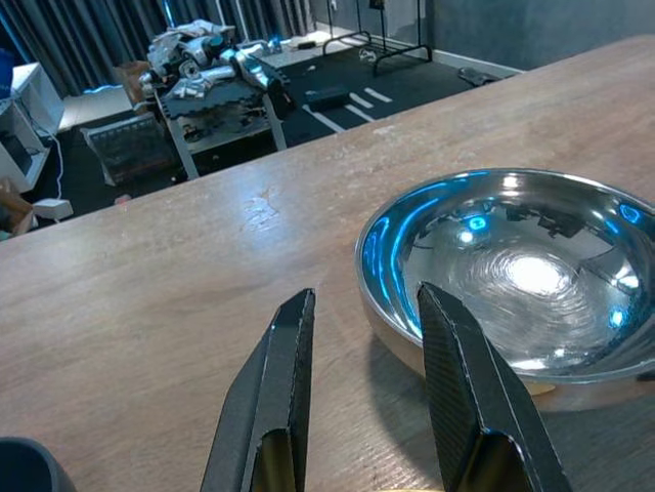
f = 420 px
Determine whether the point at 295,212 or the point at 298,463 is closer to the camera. point at 298,463
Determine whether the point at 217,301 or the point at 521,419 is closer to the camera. point at 521,419
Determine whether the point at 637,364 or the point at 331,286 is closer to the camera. point at 637,364
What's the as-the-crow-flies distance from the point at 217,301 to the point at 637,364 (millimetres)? 257
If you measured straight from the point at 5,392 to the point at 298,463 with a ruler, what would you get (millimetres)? 299
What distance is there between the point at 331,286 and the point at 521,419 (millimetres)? 246
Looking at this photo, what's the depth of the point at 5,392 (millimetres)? 275
